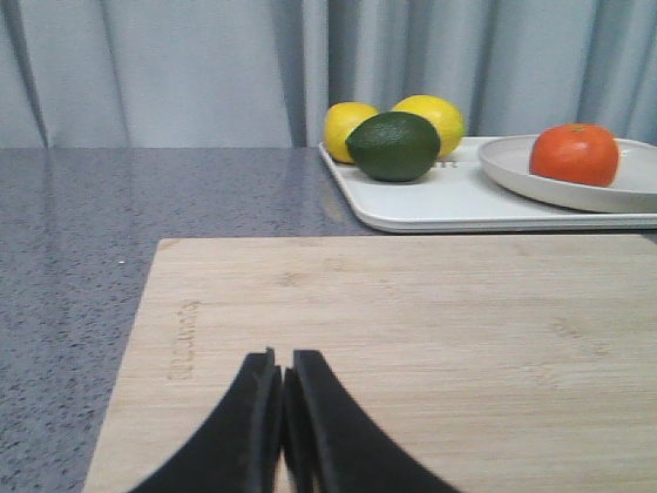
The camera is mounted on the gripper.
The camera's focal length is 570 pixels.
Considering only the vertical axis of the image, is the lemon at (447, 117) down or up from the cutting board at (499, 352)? up
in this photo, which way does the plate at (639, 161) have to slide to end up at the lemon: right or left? left
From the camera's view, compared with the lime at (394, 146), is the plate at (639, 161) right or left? right
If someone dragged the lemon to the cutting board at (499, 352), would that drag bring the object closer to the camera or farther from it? closer
